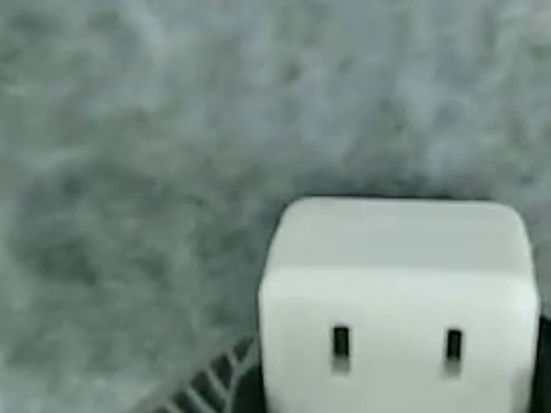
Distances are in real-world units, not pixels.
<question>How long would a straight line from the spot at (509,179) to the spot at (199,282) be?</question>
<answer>42 millimeters.</answer>
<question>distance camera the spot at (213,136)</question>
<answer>110 millimeters.</answer>
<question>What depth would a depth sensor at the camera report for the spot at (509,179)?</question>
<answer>113 millimeters.</answer>
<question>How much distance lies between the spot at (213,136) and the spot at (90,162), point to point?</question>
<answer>15 millimeters.</answer>
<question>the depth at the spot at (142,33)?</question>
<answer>104 millimeters.</answer>
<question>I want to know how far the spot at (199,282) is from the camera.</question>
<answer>119 millimeters.</answer>
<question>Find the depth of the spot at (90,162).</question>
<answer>111 millimeters.</answer>
